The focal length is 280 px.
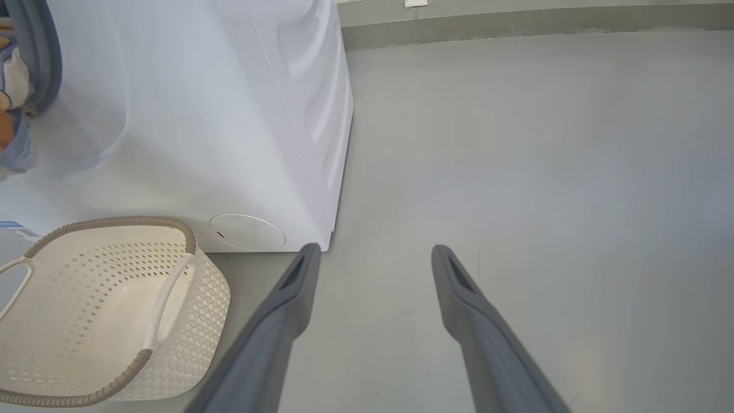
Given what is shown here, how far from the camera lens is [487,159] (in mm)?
494

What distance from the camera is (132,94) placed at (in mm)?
223

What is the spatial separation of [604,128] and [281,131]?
563mm

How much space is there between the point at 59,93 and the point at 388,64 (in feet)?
2.189

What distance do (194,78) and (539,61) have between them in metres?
0.739

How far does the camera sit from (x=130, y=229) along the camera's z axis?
38.0 centimetres

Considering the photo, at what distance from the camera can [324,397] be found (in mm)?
320

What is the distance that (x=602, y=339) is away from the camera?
12.01 inches

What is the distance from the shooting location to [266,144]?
0.260m

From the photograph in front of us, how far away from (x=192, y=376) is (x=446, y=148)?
0.513 meters

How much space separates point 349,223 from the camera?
46.0 centimetres

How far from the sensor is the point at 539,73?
62.6 cm

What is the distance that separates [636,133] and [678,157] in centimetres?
7.2

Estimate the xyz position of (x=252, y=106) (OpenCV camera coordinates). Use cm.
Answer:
(-9.3, -8.0, 22.8)

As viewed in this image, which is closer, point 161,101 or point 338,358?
point 161,101

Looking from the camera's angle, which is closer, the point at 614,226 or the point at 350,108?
the point at 614,226

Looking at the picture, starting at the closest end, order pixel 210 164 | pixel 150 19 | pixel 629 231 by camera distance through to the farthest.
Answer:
pixel 150 19, pixel 210 164, pixel 629 231

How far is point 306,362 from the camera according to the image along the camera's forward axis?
0.347 m

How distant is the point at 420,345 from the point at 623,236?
1.026 feet

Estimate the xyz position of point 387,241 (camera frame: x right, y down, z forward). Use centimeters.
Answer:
(3.2, 5.6, 42.8)

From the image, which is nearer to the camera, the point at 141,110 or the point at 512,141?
the point at 141,110

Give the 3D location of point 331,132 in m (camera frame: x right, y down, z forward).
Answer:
(-0.055, -0.112, 0.441)

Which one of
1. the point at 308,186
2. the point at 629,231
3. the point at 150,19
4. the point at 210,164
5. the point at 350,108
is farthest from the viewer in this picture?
the point at 350,108
